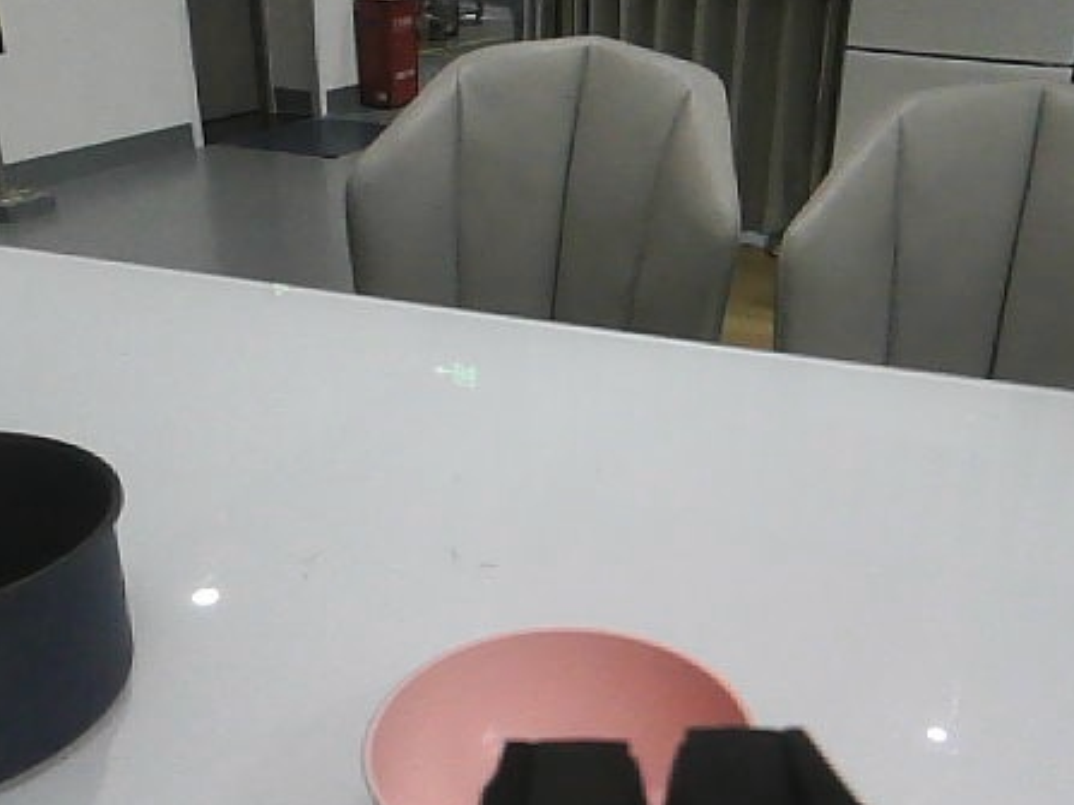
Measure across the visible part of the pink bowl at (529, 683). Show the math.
Actual size ≈ 13.2 cm
Edges: (368, 782), (734, 692)
Size in the image = √((734 - 368)² + (782 - 692)²) = 377 px
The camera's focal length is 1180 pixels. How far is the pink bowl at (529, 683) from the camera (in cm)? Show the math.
Distance = focal length · actual size / size in the image = 1180 · 13.2 / 377 = 41.3 cm
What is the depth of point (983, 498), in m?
0.710
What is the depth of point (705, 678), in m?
0.437
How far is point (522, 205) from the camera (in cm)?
143.6
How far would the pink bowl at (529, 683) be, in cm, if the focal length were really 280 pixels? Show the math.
Distance = focal length · actual size / size in the image = 280 · 13.2 / 377 = 9.8 cm
